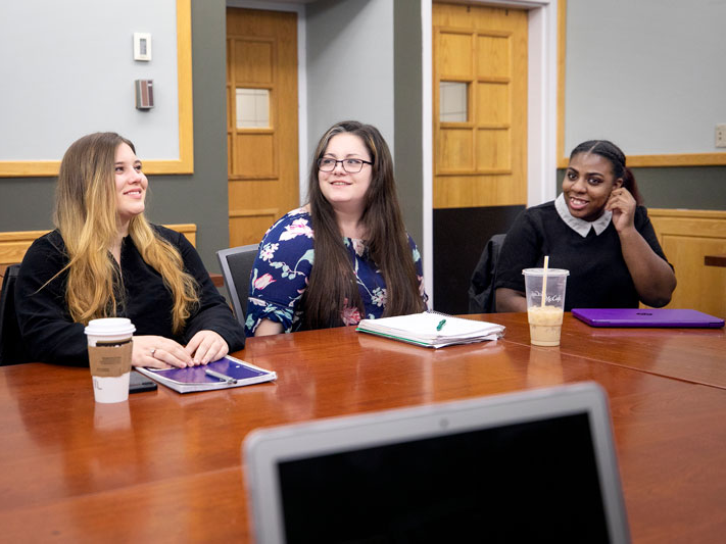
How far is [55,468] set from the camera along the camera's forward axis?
3.31ft

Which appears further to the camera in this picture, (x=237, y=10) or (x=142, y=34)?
(x=237, y=10)

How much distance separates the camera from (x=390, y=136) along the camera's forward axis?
4589 millimetres

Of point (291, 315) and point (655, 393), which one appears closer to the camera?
point (655, 393)

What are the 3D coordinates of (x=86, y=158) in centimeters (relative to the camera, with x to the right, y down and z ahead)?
(-69, -28, 199)

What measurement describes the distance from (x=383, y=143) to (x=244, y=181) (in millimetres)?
2507

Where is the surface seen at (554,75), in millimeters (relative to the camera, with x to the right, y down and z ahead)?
(1228, -1261, 5176)

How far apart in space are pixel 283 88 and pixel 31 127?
5.62ft

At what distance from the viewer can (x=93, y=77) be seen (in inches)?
149

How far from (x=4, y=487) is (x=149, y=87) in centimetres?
321

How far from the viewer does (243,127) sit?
479cm

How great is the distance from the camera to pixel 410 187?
4.67m

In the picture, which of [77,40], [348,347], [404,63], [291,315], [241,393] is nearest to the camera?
[241,393]

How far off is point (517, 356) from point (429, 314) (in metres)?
0.37

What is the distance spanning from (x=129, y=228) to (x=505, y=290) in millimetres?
1159

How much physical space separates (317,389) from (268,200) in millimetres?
3626

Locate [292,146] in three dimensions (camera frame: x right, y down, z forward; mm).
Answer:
(-439, -782, 5013)

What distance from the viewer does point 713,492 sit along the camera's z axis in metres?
0.97

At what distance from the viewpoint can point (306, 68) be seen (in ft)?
16.7

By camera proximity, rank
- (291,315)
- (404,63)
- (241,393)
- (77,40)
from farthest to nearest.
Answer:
(404,63)
(77,40)
(291,315)
(241,393)

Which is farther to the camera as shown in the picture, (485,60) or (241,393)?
(485,60)

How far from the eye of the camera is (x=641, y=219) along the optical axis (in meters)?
2.61

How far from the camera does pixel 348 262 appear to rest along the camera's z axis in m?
2.21
